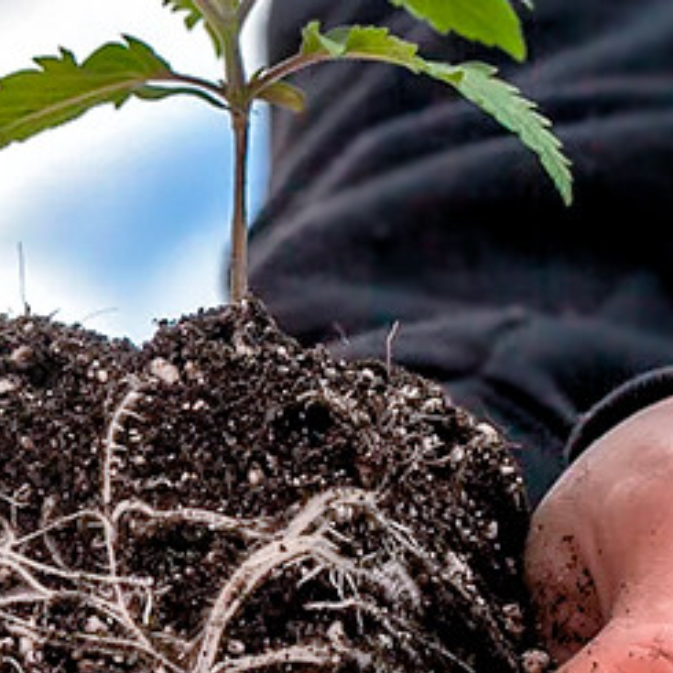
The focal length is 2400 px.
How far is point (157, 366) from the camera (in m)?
0.33
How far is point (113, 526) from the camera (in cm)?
31.6
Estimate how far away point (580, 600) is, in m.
0.34
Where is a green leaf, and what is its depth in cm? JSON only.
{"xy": [28, 111], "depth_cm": 33.1}
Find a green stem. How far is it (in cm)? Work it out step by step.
Position in the image: (240, 146)
Endpoints: (237, 303), (243, 9)
Size in the image = √((243 - 237)² + (303 - 9)²) = 294 px
True size ≈ 4.1 cm
Distance = focal length × true size / size in the image = 2400 × 4.1 / 294 = 33.5 cm
